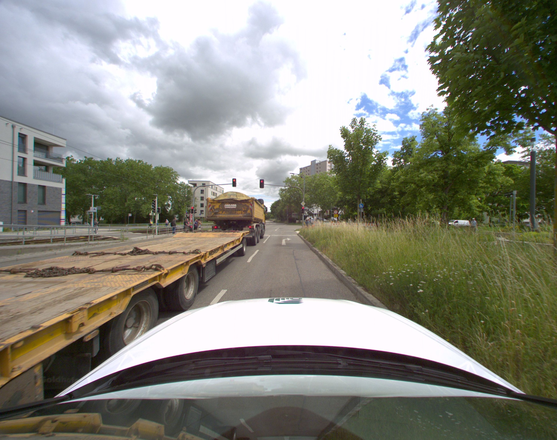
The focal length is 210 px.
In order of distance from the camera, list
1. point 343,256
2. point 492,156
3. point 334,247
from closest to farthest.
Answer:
point 343,256, point 334,247, point 492,156

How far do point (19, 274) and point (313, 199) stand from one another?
57473 millimetres

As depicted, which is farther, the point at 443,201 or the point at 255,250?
the point at 443,201

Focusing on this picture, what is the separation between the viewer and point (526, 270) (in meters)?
2.90

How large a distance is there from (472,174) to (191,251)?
20319 millimetres

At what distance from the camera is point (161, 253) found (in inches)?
151

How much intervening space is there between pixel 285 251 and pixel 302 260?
2.19m

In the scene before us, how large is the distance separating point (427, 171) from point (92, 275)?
2087 cm

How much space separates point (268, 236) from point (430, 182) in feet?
48.9

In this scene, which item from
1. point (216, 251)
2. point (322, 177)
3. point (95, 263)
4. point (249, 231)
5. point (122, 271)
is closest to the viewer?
point (122, 271)

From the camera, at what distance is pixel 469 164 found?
639 inches

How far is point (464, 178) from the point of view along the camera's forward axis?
17361 millimetres

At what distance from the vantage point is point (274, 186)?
82.8 feet

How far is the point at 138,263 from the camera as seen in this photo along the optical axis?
9.71 feet

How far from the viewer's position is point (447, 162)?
16.9 metres

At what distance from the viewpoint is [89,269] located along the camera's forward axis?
2.64m

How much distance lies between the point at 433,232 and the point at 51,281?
997 cm

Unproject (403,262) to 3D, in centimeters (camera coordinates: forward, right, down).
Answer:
(397, 232, 81)

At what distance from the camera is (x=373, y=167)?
39.4 ft

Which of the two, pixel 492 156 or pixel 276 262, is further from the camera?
pixel 492 156

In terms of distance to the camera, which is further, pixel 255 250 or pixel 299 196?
pixel 299 196

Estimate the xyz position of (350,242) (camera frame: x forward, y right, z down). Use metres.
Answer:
(6.95, 2.26, 0.80)

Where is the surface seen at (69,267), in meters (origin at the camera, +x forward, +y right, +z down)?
(2.60, -2.66, 0.61)
